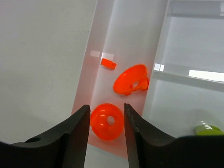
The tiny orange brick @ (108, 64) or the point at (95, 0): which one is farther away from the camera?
The point at (95, 0) is the farther one.
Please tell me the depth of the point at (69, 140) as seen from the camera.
I'd say 80 mm.
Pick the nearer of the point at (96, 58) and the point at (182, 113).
The point at (182, 113) is closest.
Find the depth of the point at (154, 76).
About 200 mm.
